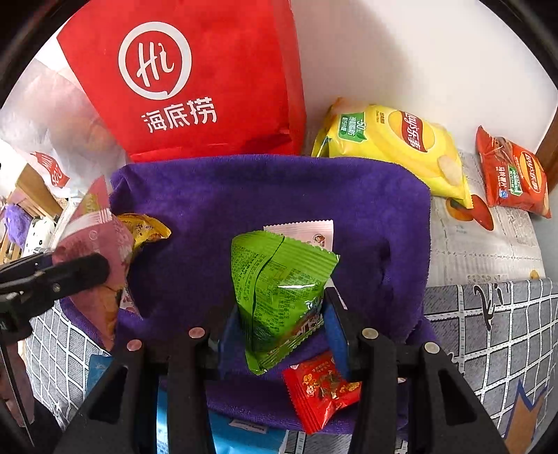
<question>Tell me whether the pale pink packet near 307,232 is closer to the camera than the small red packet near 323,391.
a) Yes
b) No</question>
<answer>b</answer>
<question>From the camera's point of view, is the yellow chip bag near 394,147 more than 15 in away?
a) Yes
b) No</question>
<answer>b</answer>
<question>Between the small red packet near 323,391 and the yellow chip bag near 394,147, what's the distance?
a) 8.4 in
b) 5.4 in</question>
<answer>a</answer>
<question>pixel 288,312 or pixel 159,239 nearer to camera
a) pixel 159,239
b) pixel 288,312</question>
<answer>b</answer>
